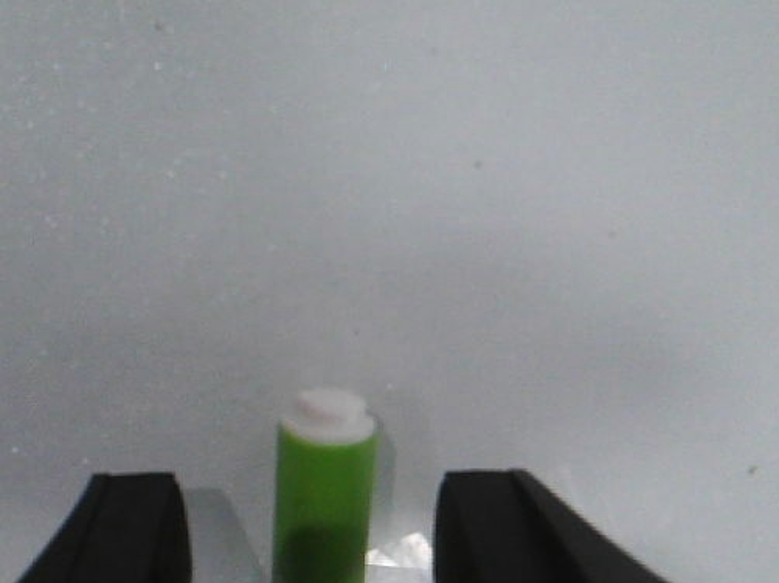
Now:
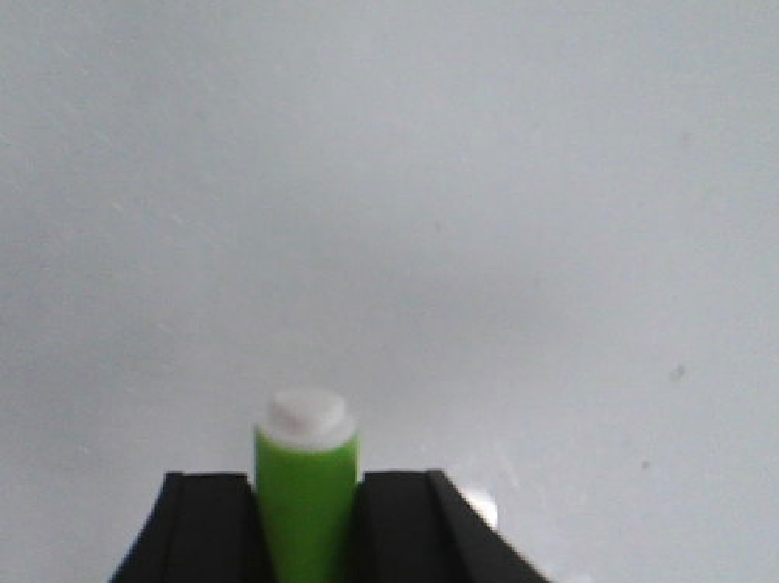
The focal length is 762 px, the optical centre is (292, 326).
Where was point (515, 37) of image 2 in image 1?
out of view
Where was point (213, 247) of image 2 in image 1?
[152, 200]
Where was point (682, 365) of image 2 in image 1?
[774, 332]
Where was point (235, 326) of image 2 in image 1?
[187, 303]
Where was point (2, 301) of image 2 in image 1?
out of view
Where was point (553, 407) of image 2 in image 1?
[604, 391]
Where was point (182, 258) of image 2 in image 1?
[112, 216]
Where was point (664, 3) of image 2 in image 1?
out of view
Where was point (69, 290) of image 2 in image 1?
out of view
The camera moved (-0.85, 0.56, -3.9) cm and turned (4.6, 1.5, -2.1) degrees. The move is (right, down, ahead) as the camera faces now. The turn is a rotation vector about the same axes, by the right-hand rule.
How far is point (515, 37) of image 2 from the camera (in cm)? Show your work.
In image 1: out of view, so can't triangulate
Estimated depth ~ 16.0 cm
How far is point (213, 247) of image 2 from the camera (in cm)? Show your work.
In image 1: (152, 200)
Lens distortion: small
Without the rotation = (152, 200) rotated by (-4.6, -1.5, 2.1) degrees = (136, 256)
Shift in x = 136 - 213 = -77 px
Pixels from centre = 136 - 292 = -156 px
Depth = (focal length * move right - pixels from centre * move ahead) / shift = (762 * (-0.85) - (-156) * (-3.9)) / (-77) = (-647.7 - 608.4) / (-77) = -1256.1 / (-77) = 16.3 cm
